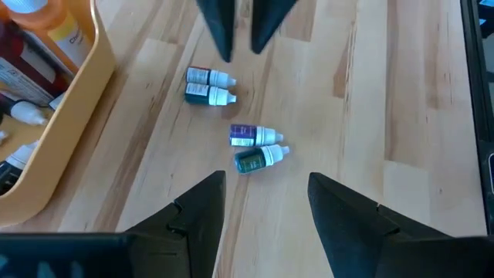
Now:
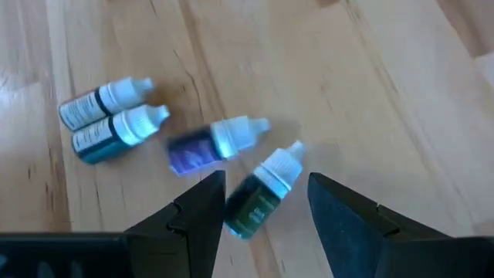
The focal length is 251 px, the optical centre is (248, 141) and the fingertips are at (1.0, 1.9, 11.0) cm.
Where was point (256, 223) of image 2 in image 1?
[250, 168]
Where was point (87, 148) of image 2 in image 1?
[191, 94]
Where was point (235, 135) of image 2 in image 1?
[266, 136]
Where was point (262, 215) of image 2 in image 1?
[255, 165]
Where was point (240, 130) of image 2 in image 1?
[269, 136]
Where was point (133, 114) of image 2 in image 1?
[221, 91]
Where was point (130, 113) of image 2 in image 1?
[219, 90]
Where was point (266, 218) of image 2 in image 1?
[255, 169]
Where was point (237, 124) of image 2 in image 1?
[269, 132]
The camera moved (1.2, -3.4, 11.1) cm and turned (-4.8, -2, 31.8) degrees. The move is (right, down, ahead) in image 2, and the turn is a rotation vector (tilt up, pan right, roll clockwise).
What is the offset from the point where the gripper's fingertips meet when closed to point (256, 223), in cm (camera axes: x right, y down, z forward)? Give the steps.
Same point in image 1: (250, 168)
Lens distortion: small
Corrected for the turn = (250, 168) rotated by (4.8, 2, -31.8) degrees = (267, 141)
Shift in y = 141 - 223 = -82 px
Pixels from centre = 141 - 141 = 0 px
Depth = (focal length * move down - pixels from centre * move ahead) / shift = (251 * (-3.4) - 0 * 11.1) / (-82) = (-853.4 - 0) / (-82) = -853.4 / (-82) = 10.4 cm
Right of the camera = (x - centre x) * depth / focal length = (256 - 248) * 10.4 / 251 = 0.3 cm
Down from the camera = (y - centre y) * depth / focal length = (223 - 141) * 10.4 / 251 = 3.4 cm
Offset = (right, down, depth) - fingertips = (0.3, 3.4, 10.4) - (1.0, 1.9, 11.0) = (-0.7, 1.5, -0.6) cm
Between the fingers? maybe
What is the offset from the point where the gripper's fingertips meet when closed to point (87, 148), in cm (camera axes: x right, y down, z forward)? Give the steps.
Same point in image 1: (191, 94)
Lens distortion: small
Corrected for the turn = (191, 94) rotated by (4.8, 2, -31.8) degrees = (177, 109)
Shift in x = 177 - 87 = 90 px
Pixels from centre = 177 - 248 = -71 px
Depth = (focal length * move right - pixels from centre * move ahead) / shift = (251 * 1.2 - (-71) * 11.1) / 90 = (301.2 - (-788.1)) / 90 = 1089.3 / 90 = 12.1 cm
Right of the camera ~ -7.9 cm
Down from the camera ~ 0.4 cm
Offset = (right, down, depth) - fingertips = (-7.9, 0.4, 12.1) - (1.0, 1.9, 11.0) = (-8.9, -1.5, 1.1) cm
Between the fingers? no
